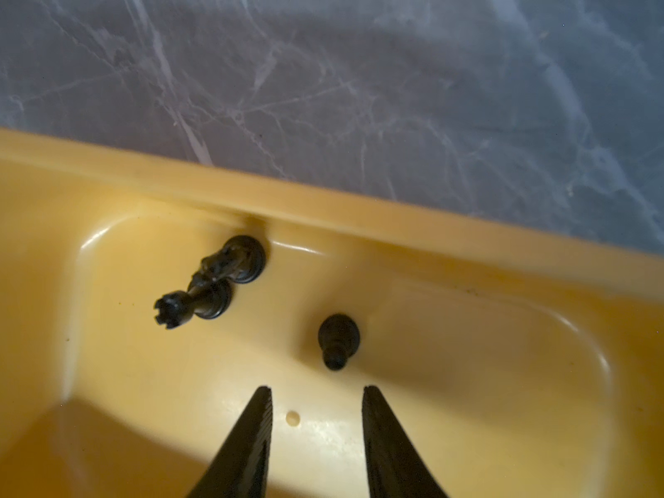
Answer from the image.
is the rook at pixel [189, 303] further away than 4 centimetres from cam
Yes.
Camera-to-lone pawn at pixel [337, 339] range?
10.0 centimetres.
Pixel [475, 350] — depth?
10.5 centimetres.
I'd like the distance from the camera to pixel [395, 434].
7.3 centimetres.
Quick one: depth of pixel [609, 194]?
10.0 centimetres.
